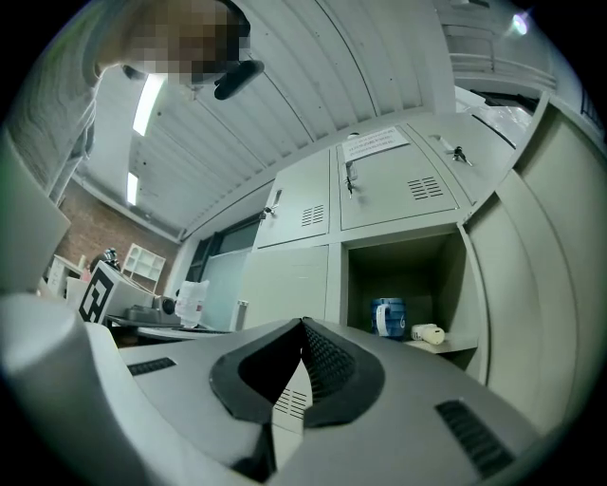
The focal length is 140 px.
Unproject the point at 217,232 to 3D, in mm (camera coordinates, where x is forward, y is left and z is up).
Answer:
(2933, 1919, 288)

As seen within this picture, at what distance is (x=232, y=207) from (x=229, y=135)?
1.13 metres

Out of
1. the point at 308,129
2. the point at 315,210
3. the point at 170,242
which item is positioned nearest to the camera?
the point at 315,210

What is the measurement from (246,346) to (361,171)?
0.47 meters

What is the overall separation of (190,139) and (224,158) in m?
0.56

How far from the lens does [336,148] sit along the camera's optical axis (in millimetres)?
520

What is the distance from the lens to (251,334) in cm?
8.1

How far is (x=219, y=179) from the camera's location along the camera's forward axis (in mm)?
2030

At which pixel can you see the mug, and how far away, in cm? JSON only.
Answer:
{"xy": [387, 317], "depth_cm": 24.7}

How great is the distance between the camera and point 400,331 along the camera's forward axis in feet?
0.76

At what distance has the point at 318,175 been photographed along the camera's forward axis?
48.8 centimetres

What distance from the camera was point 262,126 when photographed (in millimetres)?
1345

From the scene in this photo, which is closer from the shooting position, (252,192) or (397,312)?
(397,312)

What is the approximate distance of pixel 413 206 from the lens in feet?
0.84

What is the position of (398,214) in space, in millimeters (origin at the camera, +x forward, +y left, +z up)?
(267, -203, 65)

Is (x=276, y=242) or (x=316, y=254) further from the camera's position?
(x=276, y=242)

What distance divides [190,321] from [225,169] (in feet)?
6.68

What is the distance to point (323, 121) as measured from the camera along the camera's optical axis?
127.8 centimetres
